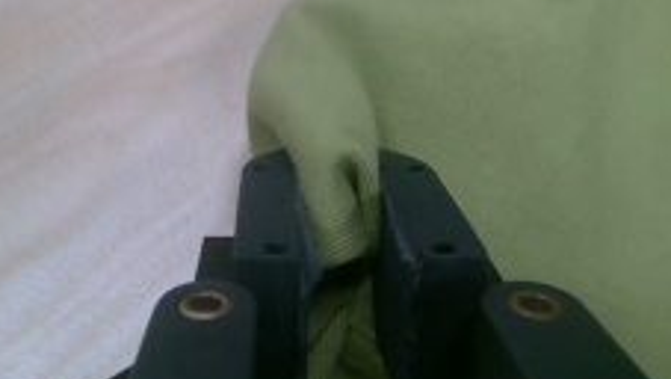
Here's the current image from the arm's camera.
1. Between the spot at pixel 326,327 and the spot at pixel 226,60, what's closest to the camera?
the spot at pixel 326,327
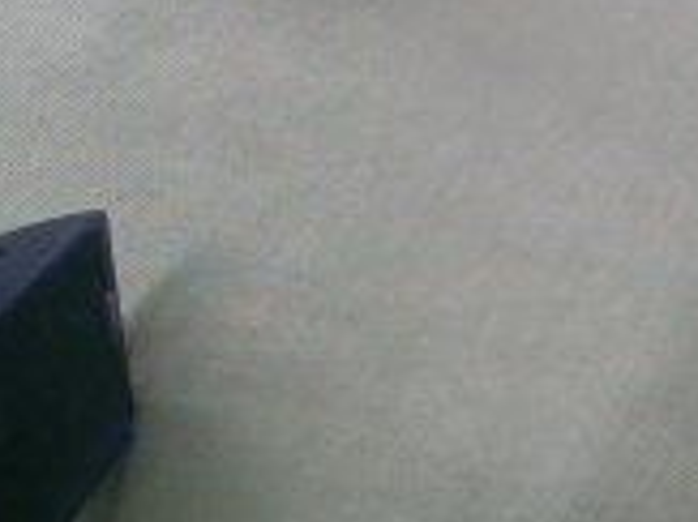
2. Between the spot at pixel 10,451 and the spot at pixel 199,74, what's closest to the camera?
the spot at pixel 10,451
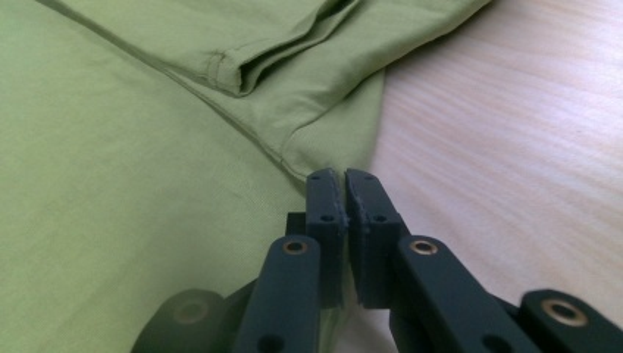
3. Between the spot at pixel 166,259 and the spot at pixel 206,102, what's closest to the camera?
the spot at pixel 166,259
